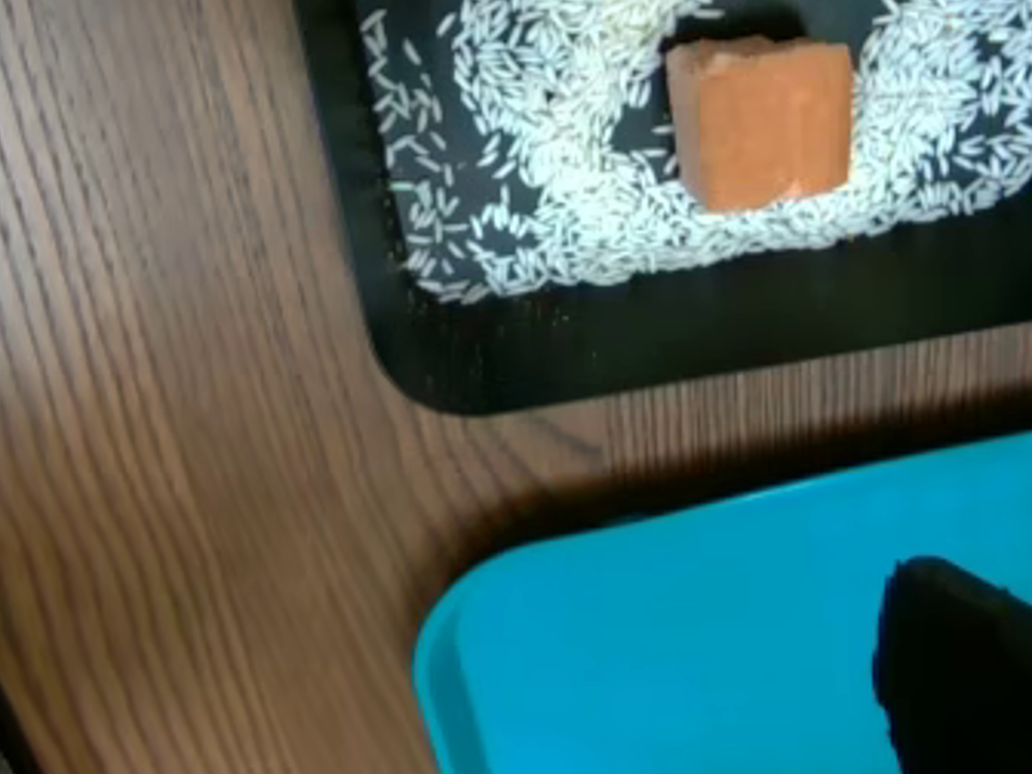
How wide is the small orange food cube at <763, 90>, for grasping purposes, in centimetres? Around 3.9 cm, I'd say.
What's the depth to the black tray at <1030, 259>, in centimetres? Roughly 26.3 cm from the viewpoint.
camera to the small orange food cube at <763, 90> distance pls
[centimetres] It's roughly 22.2 cm from the lens.
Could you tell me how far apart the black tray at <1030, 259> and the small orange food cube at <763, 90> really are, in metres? Approximately 0.103 m.
